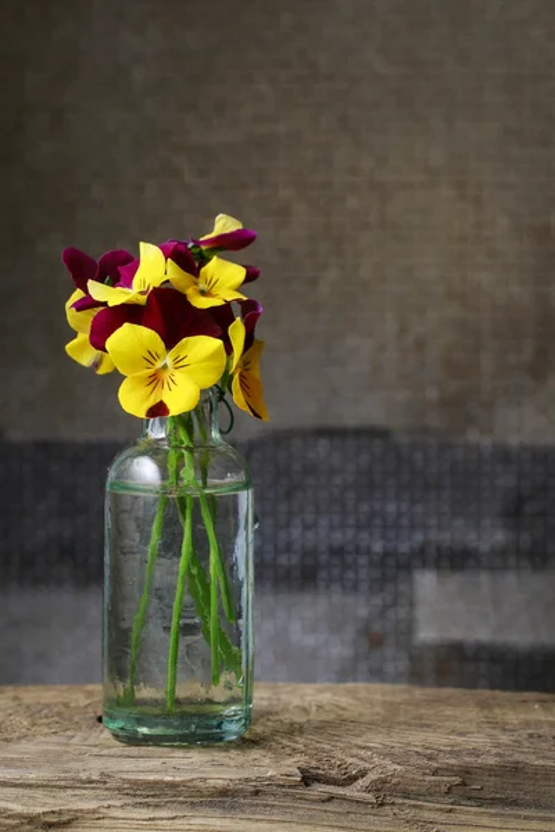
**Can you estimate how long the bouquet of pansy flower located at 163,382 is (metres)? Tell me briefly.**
Probably 0.166 m.

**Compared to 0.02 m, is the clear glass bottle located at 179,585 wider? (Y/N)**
Y

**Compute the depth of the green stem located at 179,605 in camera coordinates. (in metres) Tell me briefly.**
It's about 0.565 m away.

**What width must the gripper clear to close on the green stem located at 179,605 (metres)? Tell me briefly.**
I'd put it at 0.003 m.

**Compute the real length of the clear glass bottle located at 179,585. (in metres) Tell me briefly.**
About 0.118 m.

